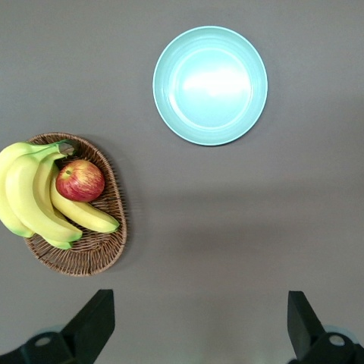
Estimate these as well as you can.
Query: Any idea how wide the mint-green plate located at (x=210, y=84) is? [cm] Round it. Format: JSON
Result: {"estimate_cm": 20}
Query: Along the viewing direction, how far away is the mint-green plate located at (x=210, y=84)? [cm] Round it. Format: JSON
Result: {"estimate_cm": 52}
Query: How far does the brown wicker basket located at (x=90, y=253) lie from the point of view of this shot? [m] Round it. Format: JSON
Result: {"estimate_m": 0.58}
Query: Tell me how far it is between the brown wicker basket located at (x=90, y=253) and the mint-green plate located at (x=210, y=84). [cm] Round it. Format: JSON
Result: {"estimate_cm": 40}
